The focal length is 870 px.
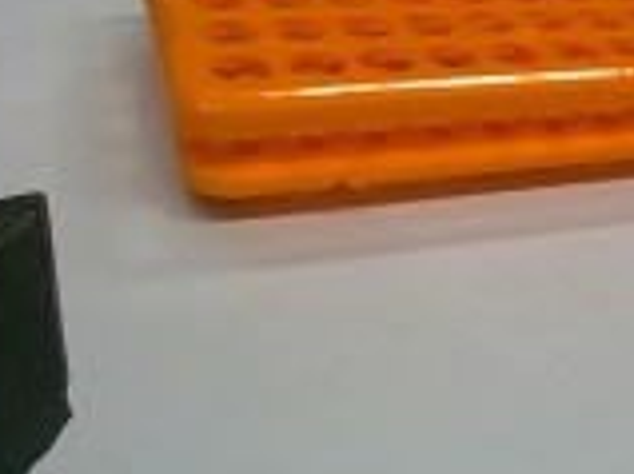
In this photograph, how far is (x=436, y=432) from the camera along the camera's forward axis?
22.3cm

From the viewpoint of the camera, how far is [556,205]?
0.299 metres

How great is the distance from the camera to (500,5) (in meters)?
0.307

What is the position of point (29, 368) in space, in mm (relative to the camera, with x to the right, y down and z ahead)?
(-26, 12, 84)

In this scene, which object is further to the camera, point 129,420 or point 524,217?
point 524,217

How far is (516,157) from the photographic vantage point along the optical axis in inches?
11.27

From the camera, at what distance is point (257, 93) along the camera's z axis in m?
0.253

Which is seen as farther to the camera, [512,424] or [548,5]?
[548,5]

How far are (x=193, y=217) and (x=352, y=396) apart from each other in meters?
0.085

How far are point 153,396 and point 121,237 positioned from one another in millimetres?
63

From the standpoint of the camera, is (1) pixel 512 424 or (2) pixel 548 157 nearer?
(1) pixel 512 424

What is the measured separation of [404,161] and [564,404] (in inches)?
3.62

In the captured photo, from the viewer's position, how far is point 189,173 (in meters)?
0.268

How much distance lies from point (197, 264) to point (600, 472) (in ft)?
0.420

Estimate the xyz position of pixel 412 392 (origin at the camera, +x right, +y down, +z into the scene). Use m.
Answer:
(0.026, 0.041, 0.232)

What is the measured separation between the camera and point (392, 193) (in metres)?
0.297

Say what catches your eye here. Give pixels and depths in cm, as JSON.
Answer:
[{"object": "orange rack", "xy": [476, 49], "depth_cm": 28.2}]

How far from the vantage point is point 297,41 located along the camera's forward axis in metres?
0.276
